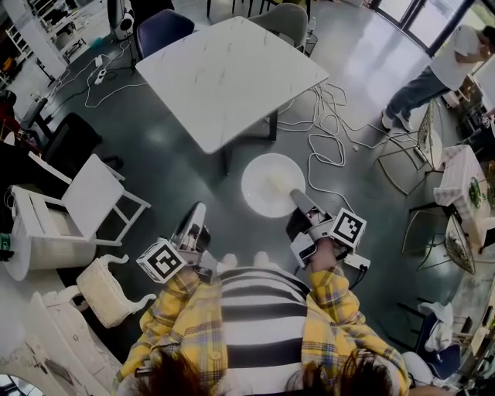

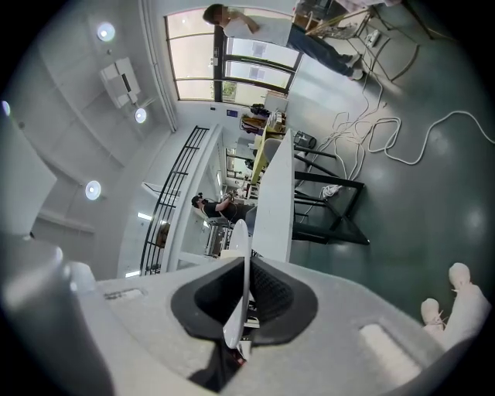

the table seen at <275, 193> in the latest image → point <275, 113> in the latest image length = 3.70 meters
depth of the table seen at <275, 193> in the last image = 0.66 meters
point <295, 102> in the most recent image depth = 2.54 meters
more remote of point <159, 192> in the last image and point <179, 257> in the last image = Point <159, 192> in the last image
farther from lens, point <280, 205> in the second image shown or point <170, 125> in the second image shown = Point <170, 125> in the second image shown
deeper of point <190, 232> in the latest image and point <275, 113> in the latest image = Point <190, 232> in the latest image
